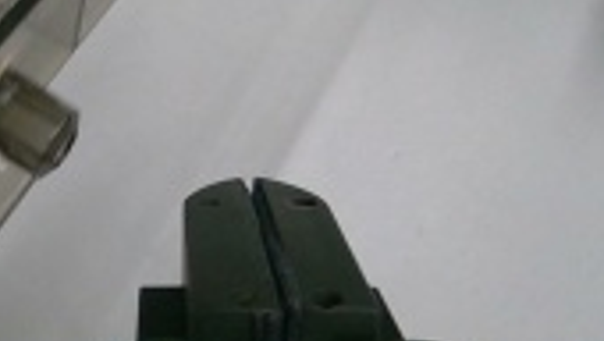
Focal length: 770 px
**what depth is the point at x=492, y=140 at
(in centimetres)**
I'd say 23.2 centimetres.

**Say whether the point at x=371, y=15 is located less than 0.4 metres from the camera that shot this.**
yes

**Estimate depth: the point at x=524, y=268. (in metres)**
0.215 metres, roughly.

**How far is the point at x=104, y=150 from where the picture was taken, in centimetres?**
Looks like 19.3 centimetres.

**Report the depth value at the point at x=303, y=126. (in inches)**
It's roughly 8.5 inches from the lens.

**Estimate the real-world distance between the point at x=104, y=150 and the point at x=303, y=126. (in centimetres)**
Best guess: 5.5 centimetres.

